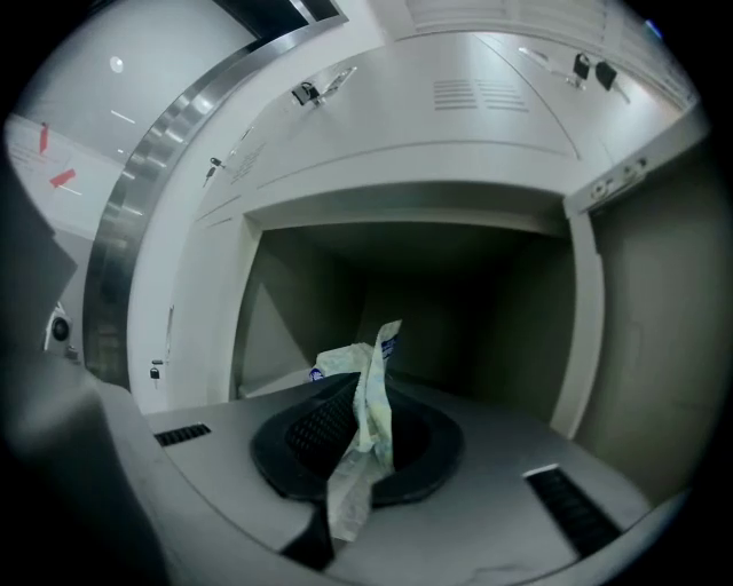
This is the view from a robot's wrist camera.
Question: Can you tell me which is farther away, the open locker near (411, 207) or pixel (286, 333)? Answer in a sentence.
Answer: Pixel (286, 333) is further.

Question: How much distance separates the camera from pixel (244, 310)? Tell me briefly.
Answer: Roughly 170 millimeters from the viewpoint.

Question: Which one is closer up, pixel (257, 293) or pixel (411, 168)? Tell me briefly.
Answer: Pixel (411, 168).

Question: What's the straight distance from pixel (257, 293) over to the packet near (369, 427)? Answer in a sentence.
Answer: It's about 179 millimeters.

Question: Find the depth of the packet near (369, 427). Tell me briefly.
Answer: About 97 millimeters from the camera.

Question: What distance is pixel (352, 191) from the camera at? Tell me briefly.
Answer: Close to 97 millimeters.

